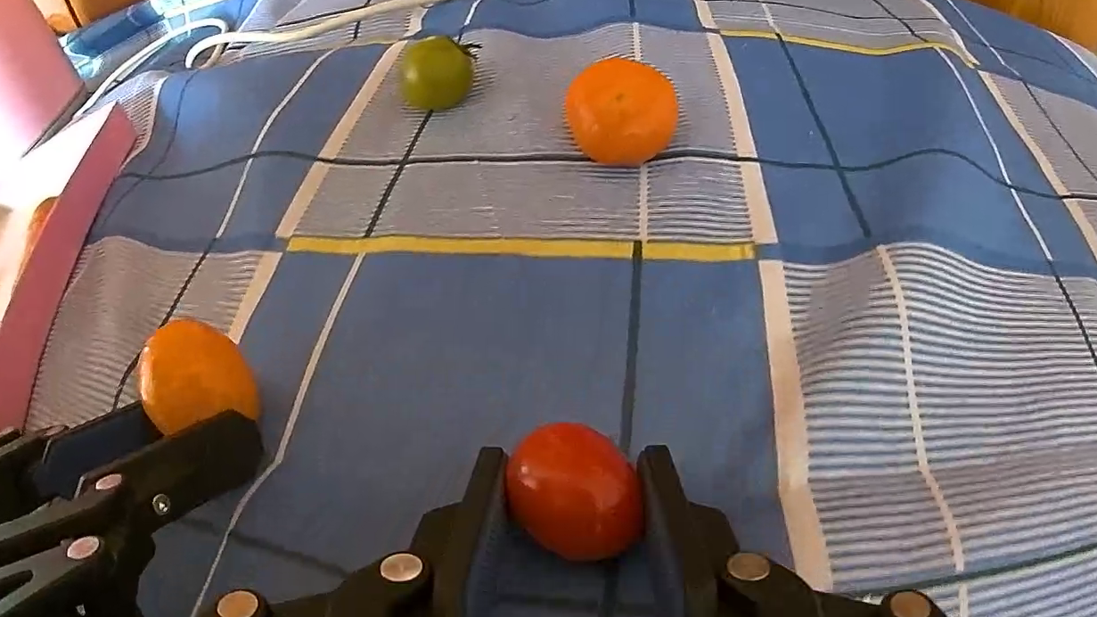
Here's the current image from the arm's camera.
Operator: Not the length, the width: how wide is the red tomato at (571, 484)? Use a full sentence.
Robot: The red tomato at (571, 484) measures 3.1 centimeters across.
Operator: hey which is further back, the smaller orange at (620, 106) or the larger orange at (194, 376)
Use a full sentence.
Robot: Of the two, the smaller orange at (620, 106) and the larger orange at (194, 376), the farther is the smaller orange.
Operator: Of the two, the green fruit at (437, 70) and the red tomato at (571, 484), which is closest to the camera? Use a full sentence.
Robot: In the depth comparison of the green fruit at (437, 70) and the red tomato at (571, 484), the closer one is the red tomato.
